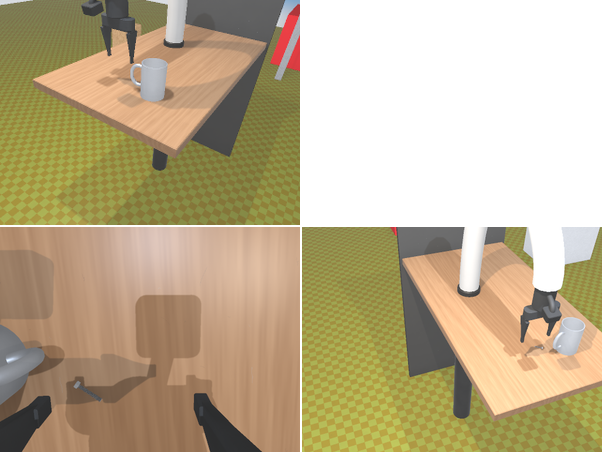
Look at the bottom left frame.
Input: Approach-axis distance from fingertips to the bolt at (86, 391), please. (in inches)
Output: 2.8
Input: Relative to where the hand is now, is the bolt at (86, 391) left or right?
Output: left
